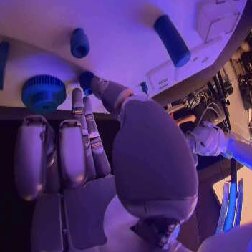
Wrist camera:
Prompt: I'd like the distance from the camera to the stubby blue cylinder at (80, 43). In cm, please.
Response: Close to 5.2 cm.

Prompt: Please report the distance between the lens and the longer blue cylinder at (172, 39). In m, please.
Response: Looks like 0.057 m.

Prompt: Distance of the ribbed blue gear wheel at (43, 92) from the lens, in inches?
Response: The camera is 3.7 in from the ribbed blue gear wheel at (43, 92).

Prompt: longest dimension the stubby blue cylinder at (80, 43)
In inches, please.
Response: It comes to about 0.7 in.

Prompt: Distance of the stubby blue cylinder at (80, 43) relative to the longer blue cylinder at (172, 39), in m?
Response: The distance is about 0.068 m.

